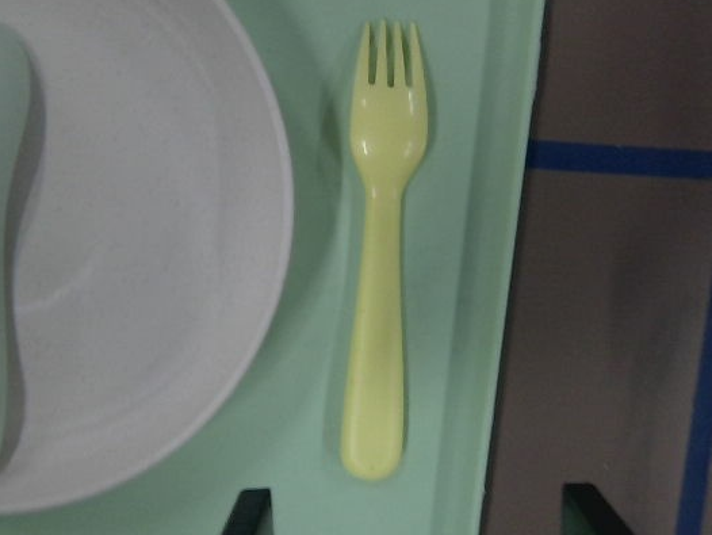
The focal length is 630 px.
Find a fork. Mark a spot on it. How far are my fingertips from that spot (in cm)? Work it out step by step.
Where the fingertips would meet: pixel (415, 514), depth ~ 16.0 cm
Fork: pixel (387, 106), depth ~ 23.3 cm
Forward = object depth - fingertip depth = 23.3 - 16.0 = 7.3 cm
Right of the fingertips ~ -0.5 cm
Down from the fingertips ~ -12.5 cm
Total distance = sqrt(forward**2 + right**2 + down**2) = sqrt(7.3**2 + (-0.5)**2 + (-12.5)**2) = 14.5 cm
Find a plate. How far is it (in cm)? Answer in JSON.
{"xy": [153, 194], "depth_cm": 24.5}
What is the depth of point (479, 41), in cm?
24.1
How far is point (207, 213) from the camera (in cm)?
24.6
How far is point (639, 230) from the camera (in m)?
0.251
